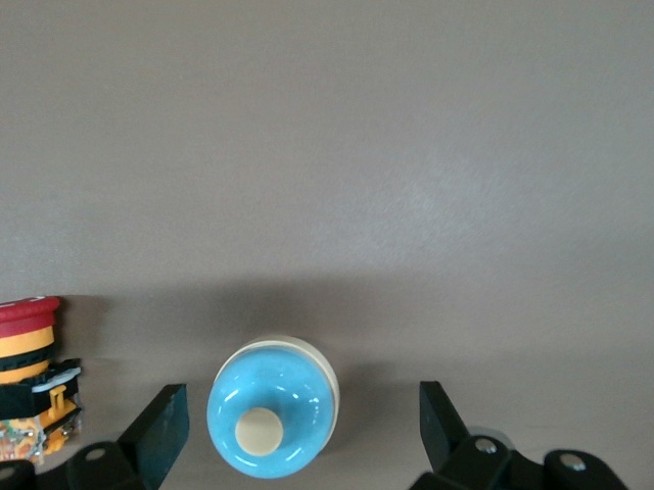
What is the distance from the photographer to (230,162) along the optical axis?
20.8cm

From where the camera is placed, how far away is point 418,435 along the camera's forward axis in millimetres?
201

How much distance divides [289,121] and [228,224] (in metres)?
0.062

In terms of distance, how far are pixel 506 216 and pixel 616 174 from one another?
0.059 m

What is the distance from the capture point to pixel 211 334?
20.7 centimetres

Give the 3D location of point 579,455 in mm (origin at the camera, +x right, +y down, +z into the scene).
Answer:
(61, 51, 96)

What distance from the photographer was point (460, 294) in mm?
200

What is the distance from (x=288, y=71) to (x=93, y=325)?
170mm

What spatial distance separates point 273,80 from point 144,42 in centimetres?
7.4

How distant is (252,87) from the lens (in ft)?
0.683

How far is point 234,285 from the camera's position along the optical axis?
20.7 centimetres

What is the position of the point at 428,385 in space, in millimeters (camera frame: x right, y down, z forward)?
(36, 50, 142)

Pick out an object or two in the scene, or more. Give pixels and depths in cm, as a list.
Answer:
- cream button (274, 421): 16.4 cm

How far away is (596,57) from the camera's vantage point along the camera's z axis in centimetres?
19.8

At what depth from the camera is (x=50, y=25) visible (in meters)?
0.215
